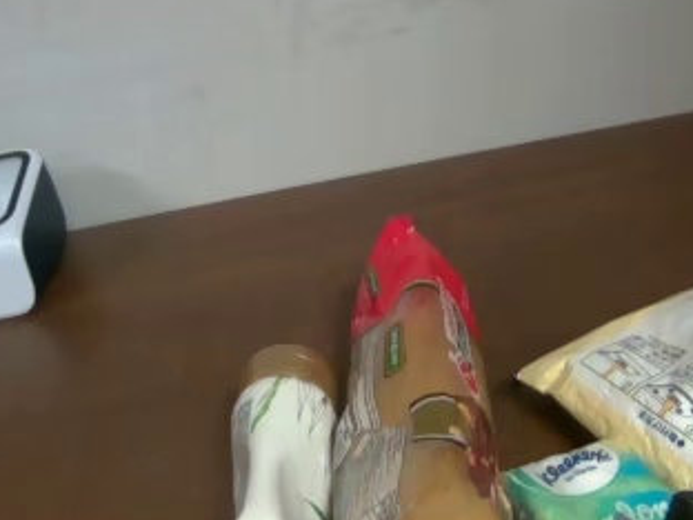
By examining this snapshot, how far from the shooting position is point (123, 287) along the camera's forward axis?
524mm

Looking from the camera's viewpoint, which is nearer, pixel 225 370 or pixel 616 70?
pixel 225 370

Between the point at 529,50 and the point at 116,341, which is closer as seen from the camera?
the point at 116,341

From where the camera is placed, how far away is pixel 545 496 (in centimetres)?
26.9

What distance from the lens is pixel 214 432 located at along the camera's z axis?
37.0 cm

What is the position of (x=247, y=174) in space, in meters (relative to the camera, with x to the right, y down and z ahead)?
(-0.087, -0.074, 0.625)

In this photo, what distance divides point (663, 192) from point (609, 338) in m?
0.227

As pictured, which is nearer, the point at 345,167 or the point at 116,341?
the point at 116,341

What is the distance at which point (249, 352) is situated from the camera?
16.80 inches

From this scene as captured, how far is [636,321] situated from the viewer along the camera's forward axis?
0.333 meters

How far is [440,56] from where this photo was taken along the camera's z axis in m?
0.586

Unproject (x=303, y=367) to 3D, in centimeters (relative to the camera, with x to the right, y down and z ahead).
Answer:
(-2.0, 4.9, 32.8)

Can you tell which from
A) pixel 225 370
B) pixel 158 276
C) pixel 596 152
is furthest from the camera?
pixel 596 152

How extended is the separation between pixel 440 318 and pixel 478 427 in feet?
0.211

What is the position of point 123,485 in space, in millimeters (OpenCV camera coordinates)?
(-110, 111, 348)

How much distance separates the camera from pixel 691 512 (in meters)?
0.090

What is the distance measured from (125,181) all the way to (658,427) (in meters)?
0.481

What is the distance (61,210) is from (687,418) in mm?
499

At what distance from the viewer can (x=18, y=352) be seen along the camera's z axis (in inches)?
18.48

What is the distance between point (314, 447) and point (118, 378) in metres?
0.182

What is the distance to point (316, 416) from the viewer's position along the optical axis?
0.306m

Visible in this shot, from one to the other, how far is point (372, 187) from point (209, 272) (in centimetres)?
16.0

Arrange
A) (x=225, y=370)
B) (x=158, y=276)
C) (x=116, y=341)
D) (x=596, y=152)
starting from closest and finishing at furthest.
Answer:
(x=225, y=370), (x=116, y=341), (x=158, y=276), (x=596, y=152)
